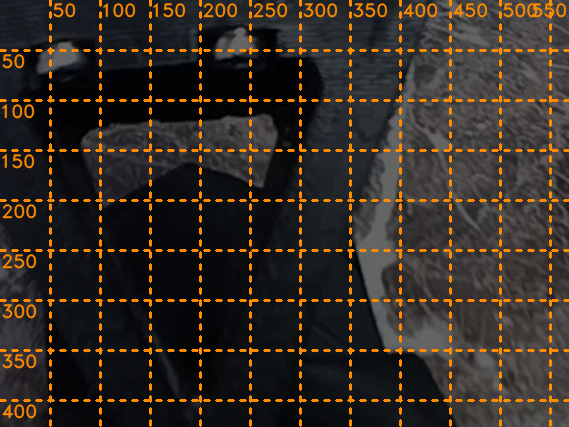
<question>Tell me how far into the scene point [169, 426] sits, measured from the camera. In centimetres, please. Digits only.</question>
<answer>7.9</answer>
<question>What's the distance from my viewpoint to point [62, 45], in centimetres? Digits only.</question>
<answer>6.6</answer>
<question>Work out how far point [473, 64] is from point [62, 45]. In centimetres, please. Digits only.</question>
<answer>18.7</answer>
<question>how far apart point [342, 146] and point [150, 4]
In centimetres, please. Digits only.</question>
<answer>2.8</answer>
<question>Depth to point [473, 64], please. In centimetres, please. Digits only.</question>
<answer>22.1</answer>
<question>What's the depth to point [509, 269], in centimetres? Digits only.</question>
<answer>15.0</answer>
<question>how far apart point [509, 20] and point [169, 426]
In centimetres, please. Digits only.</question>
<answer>23.9</answer>
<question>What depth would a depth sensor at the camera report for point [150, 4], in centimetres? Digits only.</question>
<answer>6.4</answer>
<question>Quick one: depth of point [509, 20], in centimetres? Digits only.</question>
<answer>25.2</answer>
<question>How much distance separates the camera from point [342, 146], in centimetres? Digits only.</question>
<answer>7.2</answer>
